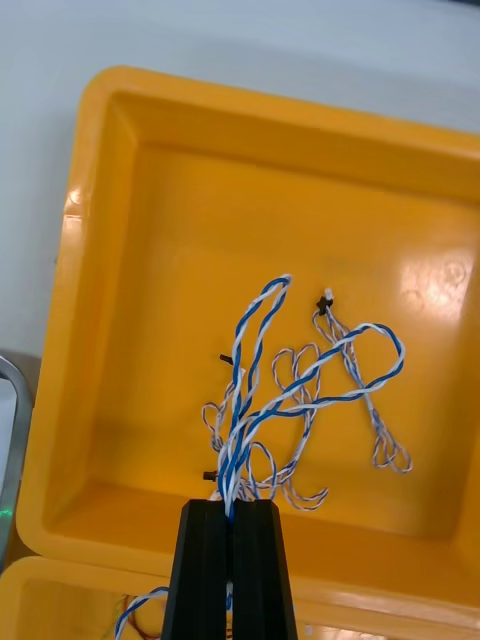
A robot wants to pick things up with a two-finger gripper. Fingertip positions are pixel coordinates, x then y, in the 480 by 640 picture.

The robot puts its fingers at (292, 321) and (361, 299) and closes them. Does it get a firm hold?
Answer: Yes

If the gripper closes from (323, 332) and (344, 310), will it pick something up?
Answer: Yes

